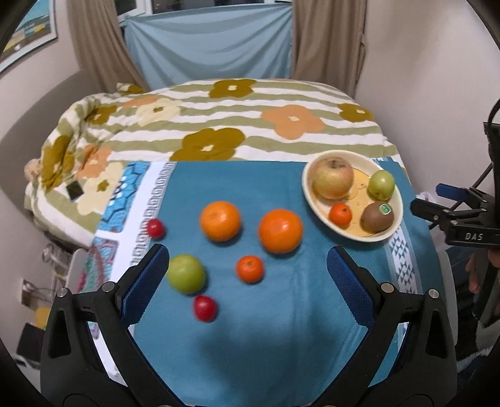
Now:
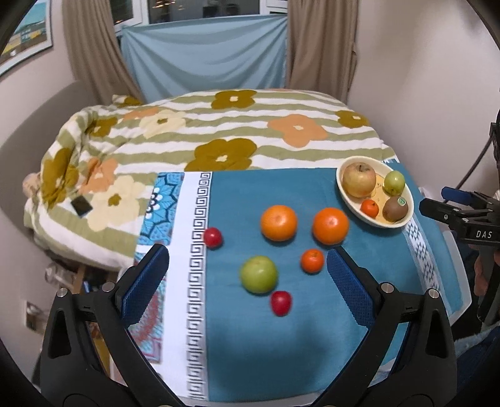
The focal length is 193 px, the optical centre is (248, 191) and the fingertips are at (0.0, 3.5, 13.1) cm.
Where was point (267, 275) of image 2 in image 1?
[190, 276]
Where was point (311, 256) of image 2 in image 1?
[247, 263]
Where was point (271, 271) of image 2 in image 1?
[195, 272]
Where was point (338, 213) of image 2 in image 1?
[290, 216]
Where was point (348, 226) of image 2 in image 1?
[302, 233]
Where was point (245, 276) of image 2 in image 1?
[167, 273]
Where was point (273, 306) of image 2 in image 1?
[196, 310]
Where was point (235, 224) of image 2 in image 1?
[183, 217]
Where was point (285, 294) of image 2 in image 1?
[209, 300]
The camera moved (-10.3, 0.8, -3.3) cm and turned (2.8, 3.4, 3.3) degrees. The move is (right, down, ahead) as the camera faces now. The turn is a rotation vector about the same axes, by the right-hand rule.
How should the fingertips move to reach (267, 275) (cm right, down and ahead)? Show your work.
In image 1: (190, 276)
Lens distortion: too large to triangulate
Depth by eye ≈ 23.0 cm
Right of the camera ≈ 2.4 cm
Down from the camera ≈ 10.7 cm
From the fingertips = (right, down, depth) - fingertips = (2.4, 10.7, 23.0) - (0.0, 3.5, 13.1) = (2.4, 7.2, 9.9) cm
Is that point where the fingertips would close? no
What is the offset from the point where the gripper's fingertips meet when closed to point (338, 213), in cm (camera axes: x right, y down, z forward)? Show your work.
In image 1: (290, 216)
Lens distortion: too large to triangulate
Depth by eye ≈ 28.3 cm
Right of the camera ≈ 14.4 cm
Down from the camera ≈ 3.4 cm
From the fingertips = (right, down, depth) - fingertips = (14.4, 3.4, 28.3) - (0.0, 3.5, 13.1) = (14.4, -0.1, 15.2) cm
Is that point where the fingertips would close? no
